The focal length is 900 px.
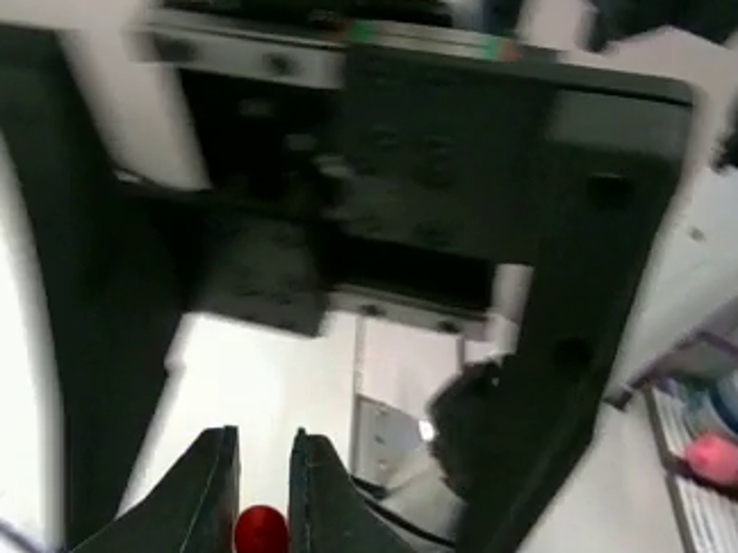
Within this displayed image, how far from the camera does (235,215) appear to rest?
0.657ft

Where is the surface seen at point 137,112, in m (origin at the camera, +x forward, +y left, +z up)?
(0.826, 0.215, 0.151)

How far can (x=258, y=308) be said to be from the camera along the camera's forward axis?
22.9 centimetres

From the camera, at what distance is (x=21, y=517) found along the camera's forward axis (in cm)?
51.2

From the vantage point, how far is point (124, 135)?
2.761 feet

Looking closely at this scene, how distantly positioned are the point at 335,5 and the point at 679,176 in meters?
0.07

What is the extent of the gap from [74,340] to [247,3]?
0.08 m

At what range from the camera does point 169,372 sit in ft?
0.76

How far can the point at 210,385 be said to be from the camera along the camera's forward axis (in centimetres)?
66.7

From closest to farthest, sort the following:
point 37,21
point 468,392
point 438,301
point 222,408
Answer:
point 438,301 → point 468,392 → point 222,408 → point 37,21

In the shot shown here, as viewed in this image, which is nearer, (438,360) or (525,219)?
(525,219)

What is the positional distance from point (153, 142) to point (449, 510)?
1.477 feet

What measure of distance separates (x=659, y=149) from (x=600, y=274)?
0.080 feet

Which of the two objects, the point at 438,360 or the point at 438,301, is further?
the point at 438,360

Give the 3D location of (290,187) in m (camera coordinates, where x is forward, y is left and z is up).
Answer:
(0.200, 0.018, 0.019)

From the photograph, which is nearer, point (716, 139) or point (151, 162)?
point (716, 139)

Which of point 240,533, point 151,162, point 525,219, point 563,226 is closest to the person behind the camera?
point 240,533

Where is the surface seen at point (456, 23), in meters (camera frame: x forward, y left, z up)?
(0.159, -0.015, 0.043)

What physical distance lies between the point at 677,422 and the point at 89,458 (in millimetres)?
861

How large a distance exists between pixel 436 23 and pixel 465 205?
3.5cm

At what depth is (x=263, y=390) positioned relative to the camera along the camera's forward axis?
69.7 cm

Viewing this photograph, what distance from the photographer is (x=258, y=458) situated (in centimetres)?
64.7

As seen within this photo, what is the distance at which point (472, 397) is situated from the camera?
57.5 centimetres
